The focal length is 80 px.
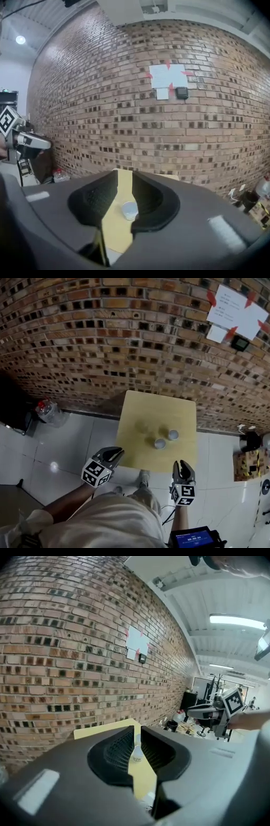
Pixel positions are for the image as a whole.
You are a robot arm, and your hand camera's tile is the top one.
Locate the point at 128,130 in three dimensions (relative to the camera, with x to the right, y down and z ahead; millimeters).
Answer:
(-57, -35, 690)

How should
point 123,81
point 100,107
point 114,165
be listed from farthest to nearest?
point 114,165, point 100,107, point 123,81

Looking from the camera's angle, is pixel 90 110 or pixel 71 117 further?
pixel 71 117

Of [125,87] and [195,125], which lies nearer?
[195,125]

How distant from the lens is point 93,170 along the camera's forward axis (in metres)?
0.870

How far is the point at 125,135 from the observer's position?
0.703 m

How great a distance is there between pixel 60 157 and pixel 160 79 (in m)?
1.822

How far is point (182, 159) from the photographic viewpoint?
0.624 meters

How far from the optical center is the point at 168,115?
0.597 metres

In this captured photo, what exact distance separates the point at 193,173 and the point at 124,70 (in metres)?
1.116

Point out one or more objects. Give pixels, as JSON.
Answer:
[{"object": "cup", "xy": [128, 210]}]

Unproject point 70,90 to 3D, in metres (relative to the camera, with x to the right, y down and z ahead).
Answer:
(-0.846, -0.610, 0.773)

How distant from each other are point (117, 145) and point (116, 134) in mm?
112

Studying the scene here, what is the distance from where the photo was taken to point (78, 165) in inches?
37.04

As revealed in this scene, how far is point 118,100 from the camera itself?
2.180ft

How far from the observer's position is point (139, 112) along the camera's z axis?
644 mm

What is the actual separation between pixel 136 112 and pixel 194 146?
0.558 metres

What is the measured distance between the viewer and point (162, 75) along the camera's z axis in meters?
0.548
